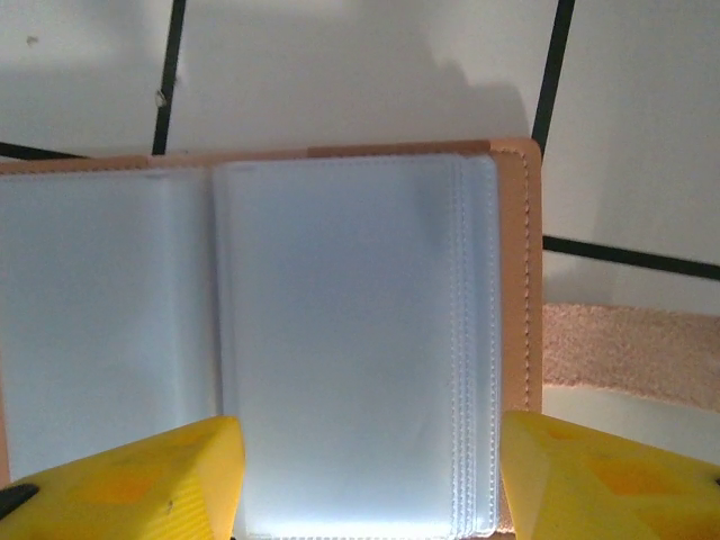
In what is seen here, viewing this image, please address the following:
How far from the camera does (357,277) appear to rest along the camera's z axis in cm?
11.0

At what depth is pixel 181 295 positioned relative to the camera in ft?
0.38

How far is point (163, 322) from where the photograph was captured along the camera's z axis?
117 millimetres

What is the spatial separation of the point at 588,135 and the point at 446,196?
0.04 metres

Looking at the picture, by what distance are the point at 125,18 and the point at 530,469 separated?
0.483 feet

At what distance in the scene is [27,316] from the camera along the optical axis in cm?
12.4

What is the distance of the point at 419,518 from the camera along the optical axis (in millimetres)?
112

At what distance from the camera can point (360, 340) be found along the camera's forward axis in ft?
0.36

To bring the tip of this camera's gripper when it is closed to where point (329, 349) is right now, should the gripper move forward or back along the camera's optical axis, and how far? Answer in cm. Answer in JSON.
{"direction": "forward", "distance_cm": 1.9}

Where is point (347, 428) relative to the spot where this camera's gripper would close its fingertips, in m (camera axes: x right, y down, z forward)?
(-0.005, 0.004, 0.019)

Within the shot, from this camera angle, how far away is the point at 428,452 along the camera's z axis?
0.11 meters

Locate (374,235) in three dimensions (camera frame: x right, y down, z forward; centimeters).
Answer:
(0.4, -1.0, 11.0)

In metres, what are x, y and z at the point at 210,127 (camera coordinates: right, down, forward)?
(-0.040, -0.040, 0.120)

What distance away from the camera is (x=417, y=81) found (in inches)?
4.47

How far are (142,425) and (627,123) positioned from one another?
0.485ft

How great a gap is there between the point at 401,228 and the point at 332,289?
0.02 m

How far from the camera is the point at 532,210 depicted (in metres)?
0.11

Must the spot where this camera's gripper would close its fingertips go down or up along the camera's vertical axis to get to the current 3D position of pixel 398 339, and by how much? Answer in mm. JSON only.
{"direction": "up", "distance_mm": 18}

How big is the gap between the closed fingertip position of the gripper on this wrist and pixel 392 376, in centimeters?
2.1

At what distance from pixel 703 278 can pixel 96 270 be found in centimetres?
15.7

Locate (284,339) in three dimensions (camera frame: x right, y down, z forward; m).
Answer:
(-0.019, 0.016, 0.113)

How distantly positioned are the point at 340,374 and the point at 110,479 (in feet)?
0.18
